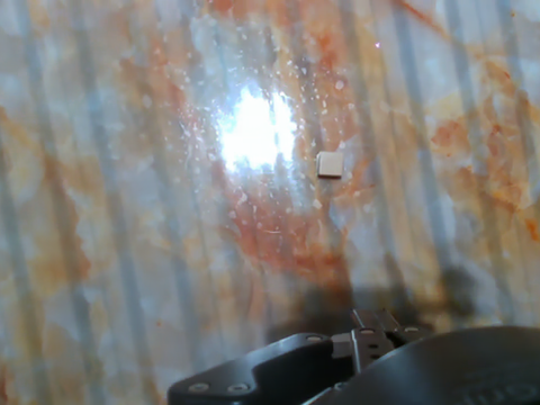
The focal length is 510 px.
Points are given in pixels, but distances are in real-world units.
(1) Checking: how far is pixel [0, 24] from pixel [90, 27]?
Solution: 7.6 cm
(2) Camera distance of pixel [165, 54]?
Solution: Around 44.2 cm.
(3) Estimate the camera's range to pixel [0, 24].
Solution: About 44.3 cm.
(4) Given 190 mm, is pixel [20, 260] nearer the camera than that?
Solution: No.
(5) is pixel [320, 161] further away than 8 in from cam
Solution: Yes.
